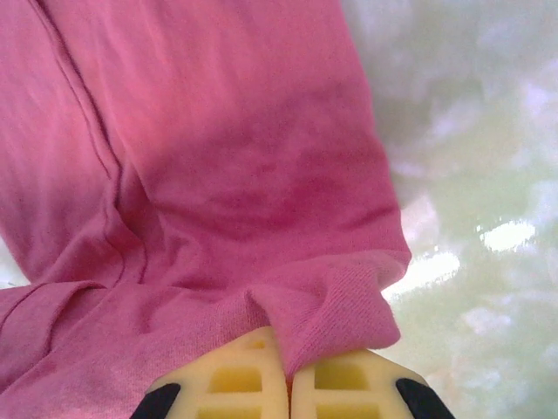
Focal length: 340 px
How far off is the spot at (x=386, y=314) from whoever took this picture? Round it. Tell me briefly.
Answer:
About 8 centimeters from the camera.
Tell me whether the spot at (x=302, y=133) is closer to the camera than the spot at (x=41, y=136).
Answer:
yes
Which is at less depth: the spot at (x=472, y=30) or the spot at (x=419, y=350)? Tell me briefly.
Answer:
The spot at (x=472, y=30) is closer to the camera.
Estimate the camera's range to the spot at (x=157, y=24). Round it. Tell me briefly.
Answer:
Maybe 17 centimeters.
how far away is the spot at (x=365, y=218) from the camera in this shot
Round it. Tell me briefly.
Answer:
The spot at (x=365, y=218) sits about 17 centimeters away.
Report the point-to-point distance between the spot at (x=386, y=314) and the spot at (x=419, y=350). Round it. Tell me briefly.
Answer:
My estimate is 12 centimeters.
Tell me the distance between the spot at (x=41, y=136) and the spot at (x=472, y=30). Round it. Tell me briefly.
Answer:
Somewhere around 24 centimeters.
